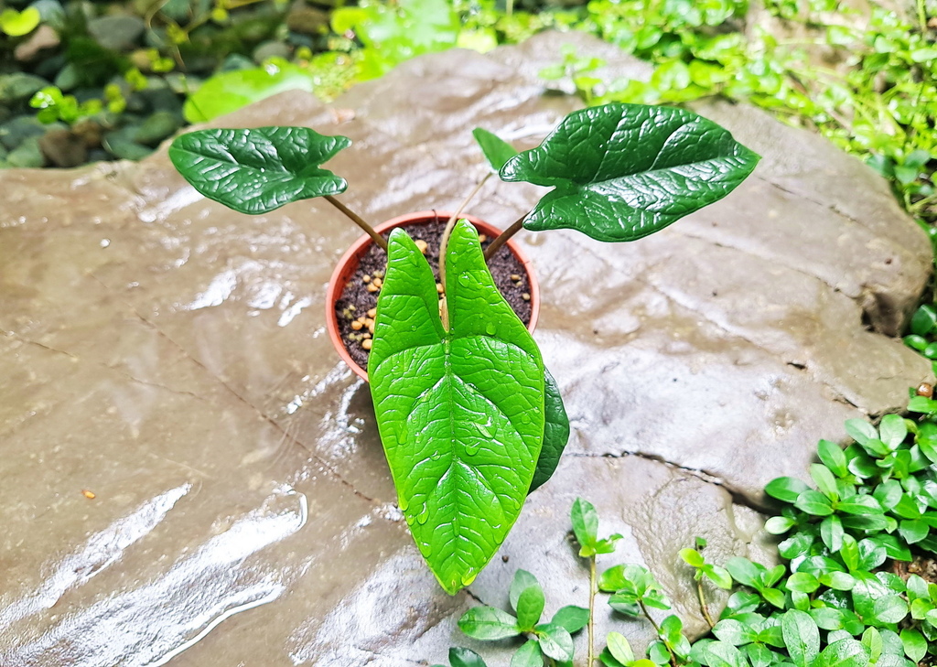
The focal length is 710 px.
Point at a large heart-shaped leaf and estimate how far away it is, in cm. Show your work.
Position in the image: (455, 403)
Edges: (457, 224), (471, 581)
Apparent span = sqrt((471 - 457)^2 + (581 - 224)^2) = 357 px
Actual span: about 11.6 cm
Depth = focal length * actual span / apparent span = 710 * 11.6 / 357 = 23.1 cm
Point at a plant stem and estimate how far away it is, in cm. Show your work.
Position in the image: (450, 230)
Edges: (442, 292), (489, 172)
Apparent span = sqrt((489 - 442)^2 + (292 - 172)^2) = 129 px
Actual span: about 5.7 cm
Depth = focal length * actual span / apparent span = 710 * 5.7 / 129 = 31.4 cm
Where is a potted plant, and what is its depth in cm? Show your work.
Position in the image: (465, 324)
Edges: (390, 465), (610, 104)
Apparent span = sqrt((610 - 390)^2 + (465 - 104)^2) = 423 px
Actual span: about 14.1 cm
Depth = focal length * actual span / apparent span = 710 * 14.1 / 423 = 23.7 cm
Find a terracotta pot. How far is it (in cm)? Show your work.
Position in the image: (364, 246)
Edges: (325, 297), (518, 246)
Apparent span = sqrt((518 - 325)^2 + (297 - 246)^2) = 200 px
Actual span: about 9.4 cm
Depth = focal length * actual span / apparent span = 710 * 9.4 / 200 = 33.4 cm
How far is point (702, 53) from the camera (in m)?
0.465
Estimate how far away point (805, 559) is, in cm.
30.3
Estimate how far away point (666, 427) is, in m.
0.340
